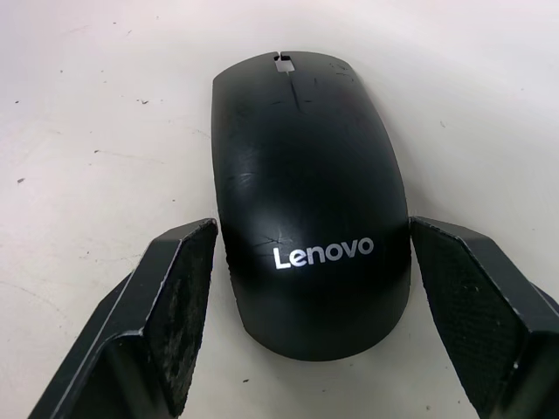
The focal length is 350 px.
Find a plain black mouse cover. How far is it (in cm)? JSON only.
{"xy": [309, 188], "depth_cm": 9.3}
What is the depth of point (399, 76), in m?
0.143
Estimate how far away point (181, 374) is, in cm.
6.8
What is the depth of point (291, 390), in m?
0.093
